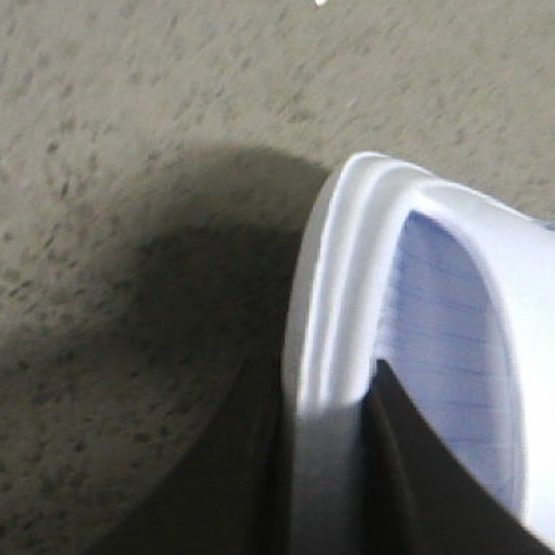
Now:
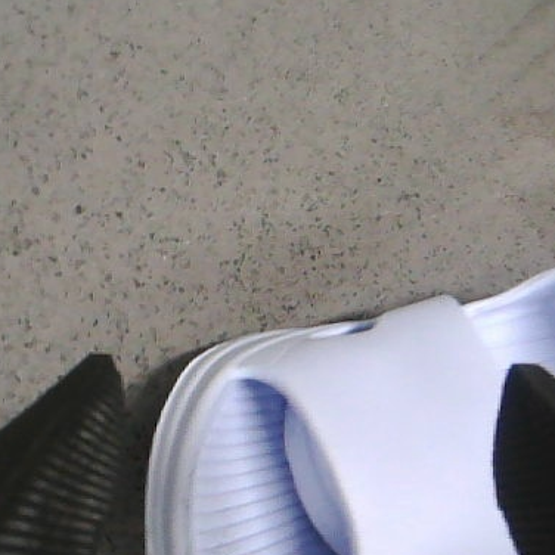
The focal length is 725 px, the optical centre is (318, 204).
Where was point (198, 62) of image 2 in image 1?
[465, 11]
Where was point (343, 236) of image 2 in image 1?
hidden
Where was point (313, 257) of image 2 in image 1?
hidden
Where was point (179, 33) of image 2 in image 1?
out of view
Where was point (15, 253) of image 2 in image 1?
[289, 120]
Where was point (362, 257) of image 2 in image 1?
hidden
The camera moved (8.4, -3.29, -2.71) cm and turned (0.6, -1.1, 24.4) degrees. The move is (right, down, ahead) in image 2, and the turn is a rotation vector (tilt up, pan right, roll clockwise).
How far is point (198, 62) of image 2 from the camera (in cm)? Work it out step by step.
In image 1: (465, 11)
Lens distortion: small
Corrected for the turn = (465, 11) rotated by (-0.6, 1.1, -24.4) degrees = (387, -28)
Disparity in x = 387 - 198 = 189 px
Pixels from centre = 387 - 318 = 69 px
Depth = (focal length * move right - pixels from centre * move ahead) / disparity = (725 * 8.4 - 69 * (-2.71)) / 189 = (6090 - (-186.99)) / 189 = 6276.99 / 189 = 33.2 cm
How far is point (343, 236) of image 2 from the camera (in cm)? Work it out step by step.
In image 1: hidden, so can't triangulate
Depth by eye ≈ 32.6 cm
